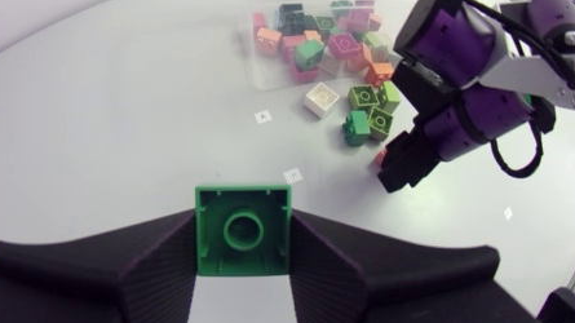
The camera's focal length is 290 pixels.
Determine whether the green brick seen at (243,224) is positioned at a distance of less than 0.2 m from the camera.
Yes.
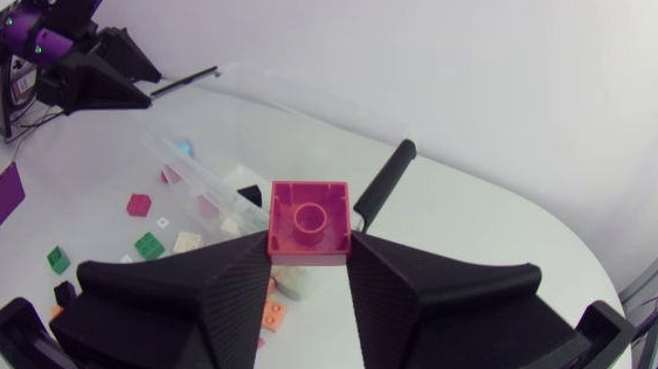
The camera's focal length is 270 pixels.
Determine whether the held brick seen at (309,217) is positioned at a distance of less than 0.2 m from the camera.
Yes.
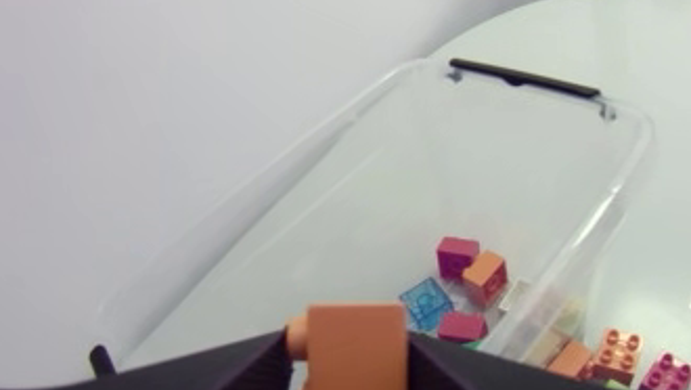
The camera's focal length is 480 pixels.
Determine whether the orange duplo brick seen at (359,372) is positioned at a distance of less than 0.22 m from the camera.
Yes.
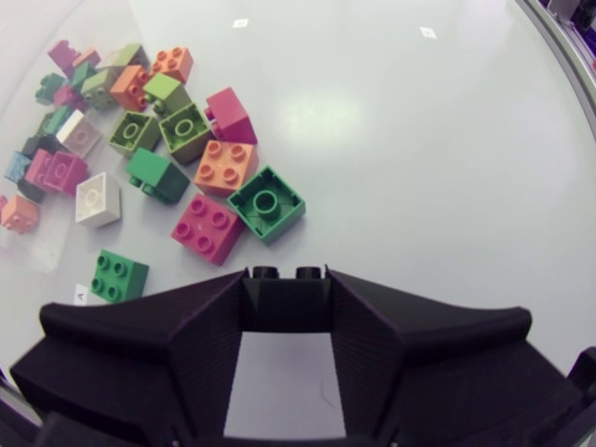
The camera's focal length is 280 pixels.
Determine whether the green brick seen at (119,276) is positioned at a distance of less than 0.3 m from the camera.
Yes.
